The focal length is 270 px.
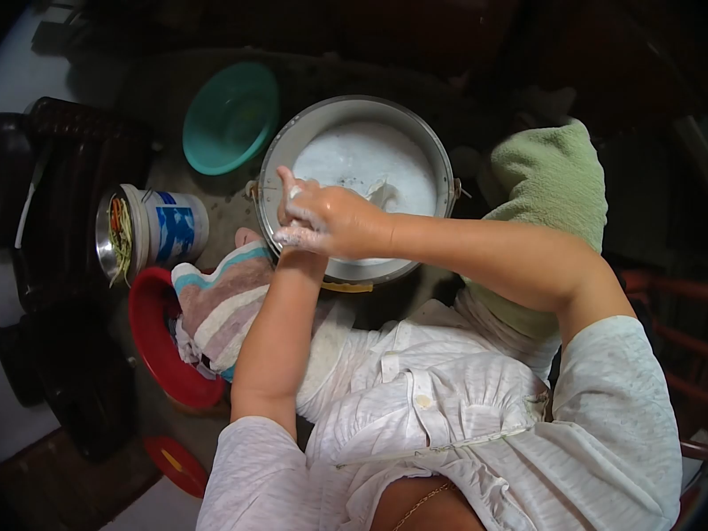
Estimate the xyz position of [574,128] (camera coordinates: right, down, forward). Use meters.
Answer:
(0.235, -0.146, 0.189)

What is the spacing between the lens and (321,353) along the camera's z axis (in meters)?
0.40

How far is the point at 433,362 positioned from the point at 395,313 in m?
0.44

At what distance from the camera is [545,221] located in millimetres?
232

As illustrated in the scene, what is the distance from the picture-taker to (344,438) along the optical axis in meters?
0.23

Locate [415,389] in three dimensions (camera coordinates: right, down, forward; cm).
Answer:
(6.3, 12.6, 25.3)

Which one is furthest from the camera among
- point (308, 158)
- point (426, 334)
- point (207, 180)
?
point (207, 180)

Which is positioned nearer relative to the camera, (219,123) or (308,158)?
(308,158)

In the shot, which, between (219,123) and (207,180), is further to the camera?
(207,180)

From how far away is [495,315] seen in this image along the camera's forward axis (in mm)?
321

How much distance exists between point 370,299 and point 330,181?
1.054 feet

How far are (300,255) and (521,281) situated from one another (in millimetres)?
235

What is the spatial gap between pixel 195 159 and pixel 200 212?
18.5cm

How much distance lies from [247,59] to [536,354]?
43.65 inches

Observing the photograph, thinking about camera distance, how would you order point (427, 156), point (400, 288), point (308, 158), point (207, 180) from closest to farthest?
1. point (427, 156)
2. point (308, 158)
3. point (400, 288)
4. point (207, 180)

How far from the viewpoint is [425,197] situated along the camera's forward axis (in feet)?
1.61

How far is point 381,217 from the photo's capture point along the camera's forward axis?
26.4 cm

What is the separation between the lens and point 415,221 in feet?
0.86

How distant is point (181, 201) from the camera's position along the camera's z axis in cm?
77.1

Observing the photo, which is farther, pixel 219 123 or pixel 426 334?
pixel 219 123

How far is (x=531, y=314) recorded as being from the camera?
285mm

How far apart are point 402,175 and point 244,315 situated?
1.220ft

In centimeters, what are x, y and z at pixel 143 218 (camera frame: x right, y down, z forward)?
(-55.3, -12.6, 55.1)
